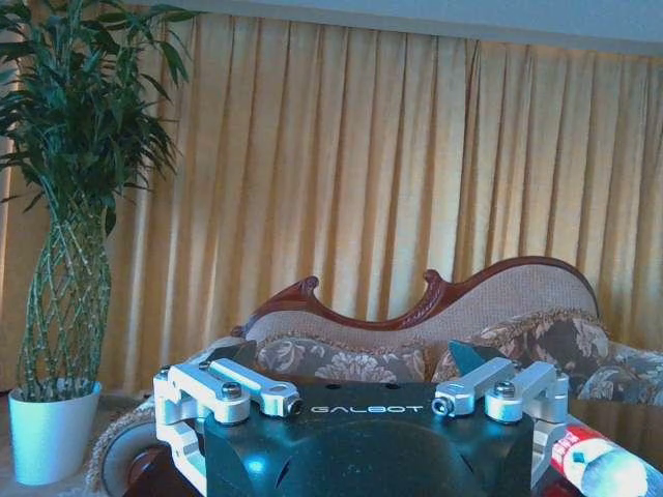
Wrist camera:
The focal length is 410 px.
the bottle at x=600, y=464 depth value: 1.3 ft
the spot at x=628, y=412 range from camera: 2.2 ft
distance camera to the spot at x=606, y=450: 1.3 ft
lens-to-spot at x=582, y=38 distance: 7.4 ft
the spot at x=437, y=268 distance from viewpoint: 7.9 ft
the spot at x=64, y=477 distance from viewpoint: 5.5 ft
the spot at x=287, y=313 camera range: 6.0 ft
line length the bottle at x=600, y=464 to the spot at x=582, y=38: 8.5 ft
